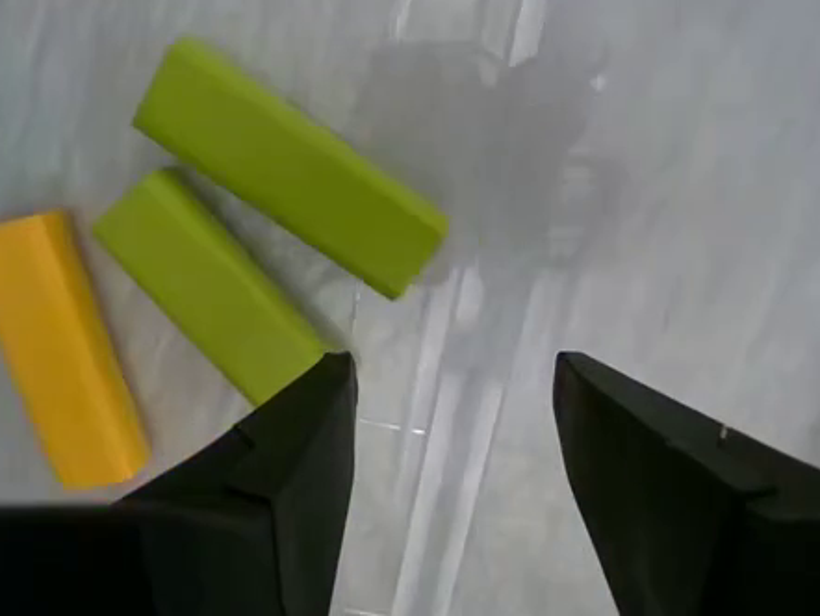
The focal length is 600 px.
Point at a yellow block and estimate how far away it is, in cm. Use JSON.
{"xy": [54, 342], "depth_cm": 16.0}
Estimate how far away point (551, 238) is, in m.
0.166
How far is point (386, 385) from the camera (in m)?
0.179
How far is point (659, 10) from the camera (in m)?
0.150
